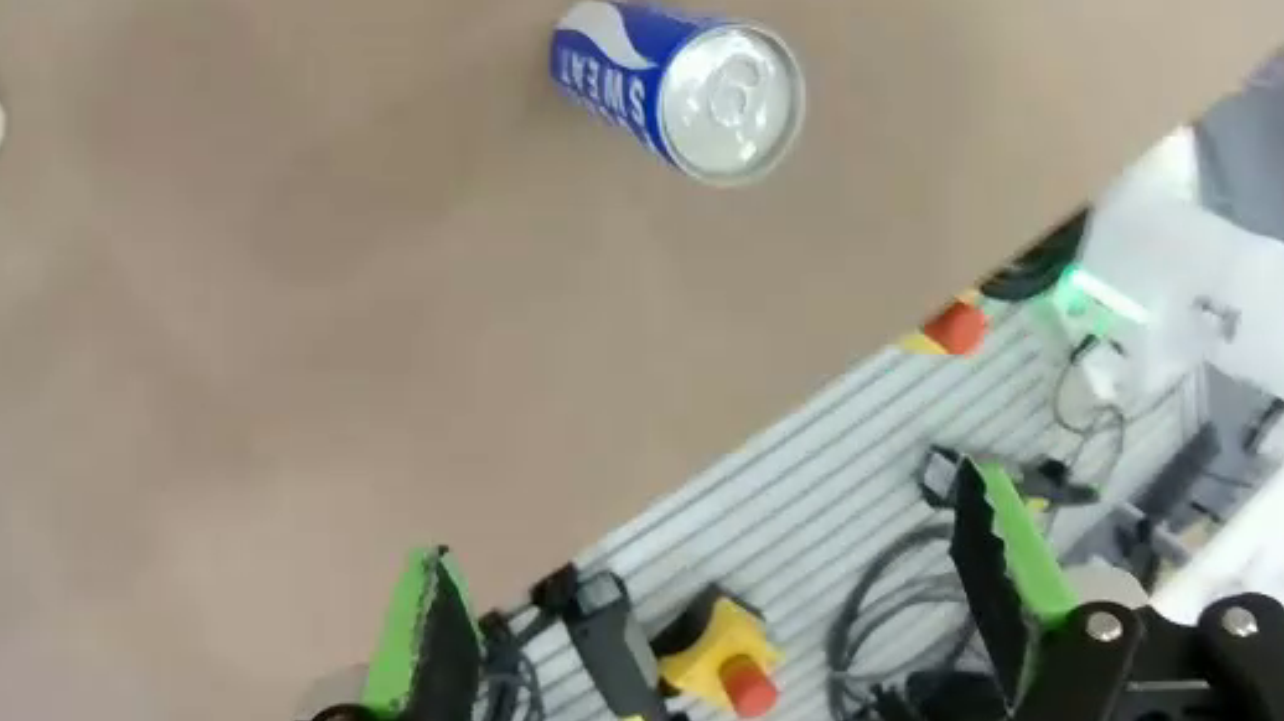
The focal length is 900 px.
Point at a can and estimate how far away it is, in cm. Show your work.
Position in the image: (705, 87)
Edges: (643, 145), (706, 19)
Apparent span = √((706 − 643)² + (145 − 19)²) = 141 px
Physical span ≈ 4.7 cm
Depth = focal length × physical span / apparent span = 900 × 4.7 / 141 = 30.0 cm
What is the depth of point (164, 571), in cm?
39.7
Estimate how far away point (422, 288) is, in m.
0.401
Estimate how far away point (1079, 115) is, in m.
0.515
